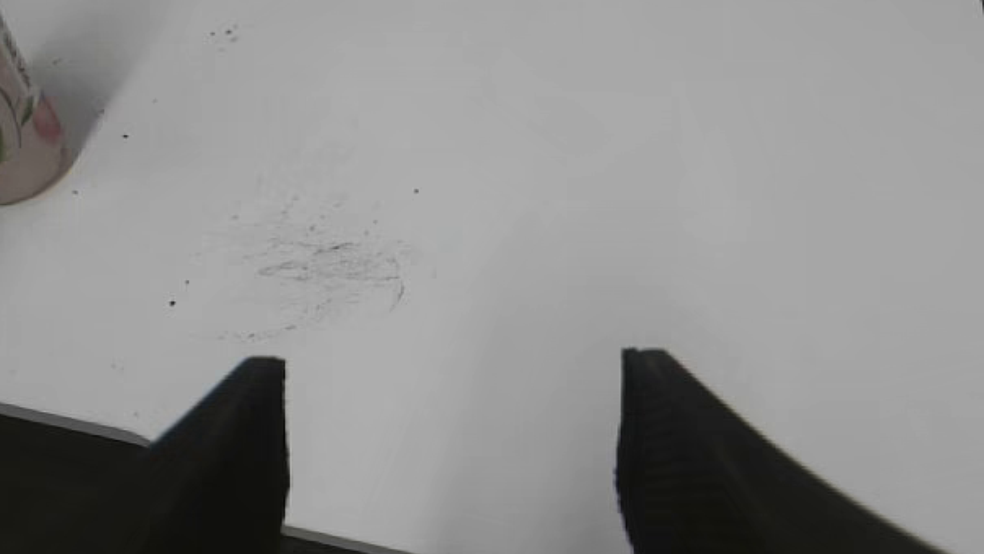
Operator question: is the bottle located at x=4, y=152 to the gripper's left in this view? Yes
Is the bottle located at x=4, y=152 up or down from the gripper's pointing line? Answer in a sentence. It's down in the gripper's frame.
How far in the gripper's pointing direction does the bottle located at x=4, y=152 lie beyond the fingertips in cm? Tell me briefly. The bottle located at x=4, y=152: 28.4 cm.
